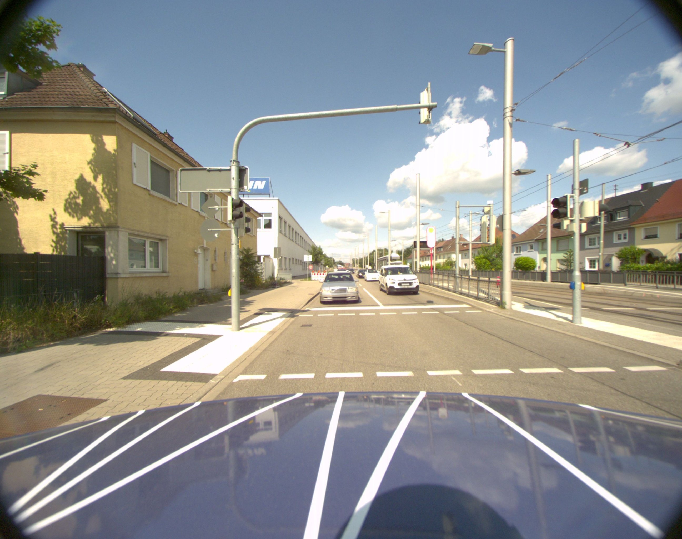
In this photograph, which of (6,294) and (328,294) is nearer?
(6,294)

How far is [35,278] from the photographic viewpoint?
550 centimetres

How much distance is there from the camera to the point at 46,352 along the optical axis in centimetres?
458

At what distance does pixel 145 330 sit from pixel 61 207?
15.6 feet

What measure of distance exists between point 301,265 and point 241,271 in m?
31.2

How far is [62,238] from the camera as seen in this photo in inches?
280

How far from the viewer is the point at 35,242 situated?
712 cm

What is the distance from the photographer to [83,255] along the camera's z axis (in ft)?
24.4

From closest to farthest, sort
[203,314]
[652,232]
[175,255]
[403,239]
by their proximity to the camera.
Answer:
[203,314] < [175,255] < [652,232] < [403,239]

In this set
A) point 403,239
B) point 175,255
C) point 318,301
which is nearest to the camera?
point 175,255

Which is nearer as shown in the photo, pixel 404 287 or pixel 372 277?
pixel 404 287

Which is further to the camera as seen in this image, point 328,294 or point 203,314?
point 328,294

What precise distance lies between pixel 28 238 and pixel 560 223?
14.8 metres

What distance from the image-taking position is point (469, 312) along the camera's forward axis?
27.5ft

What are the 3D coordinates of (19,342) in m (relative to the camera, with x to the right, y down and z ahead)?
(-5.92, 1.29, 4.39)

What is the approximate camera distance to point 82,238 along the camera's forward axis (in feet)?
24.1

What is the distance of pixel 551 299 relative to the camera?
11315mm

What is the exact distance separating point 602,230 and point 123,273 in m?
40.3

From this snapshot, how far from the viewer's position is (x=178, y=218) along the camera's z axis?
10076mm

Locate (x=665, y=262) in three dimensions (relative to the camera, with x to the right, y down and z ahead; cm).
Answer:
(2939, -90, 2180)

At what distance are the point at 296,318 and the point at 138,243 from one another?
6.11 metres

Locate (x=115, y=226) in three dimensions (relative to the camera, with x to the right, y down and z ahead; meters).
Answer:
(-6.83, -1.37, 7.20)

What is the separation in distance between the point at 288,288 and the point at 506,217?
50.5ft
